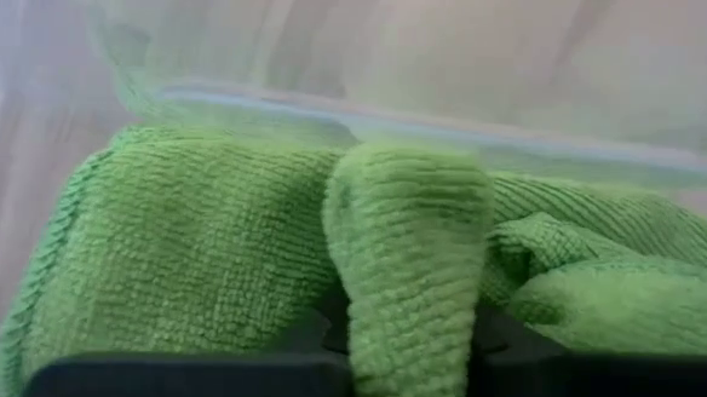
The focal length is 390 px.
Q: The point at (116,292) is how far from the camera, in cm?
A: About 8.2 cm.
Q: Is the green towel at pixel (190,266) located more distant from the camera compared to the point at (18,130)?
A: Nope
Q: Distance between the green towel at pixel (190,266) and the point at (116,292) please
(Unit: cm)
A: approx 1.5 cm
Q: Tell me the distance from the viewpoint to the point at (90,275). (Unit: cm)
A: 8.2 cm, roughly.
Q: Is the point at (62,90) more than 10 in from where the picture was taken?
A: Nope
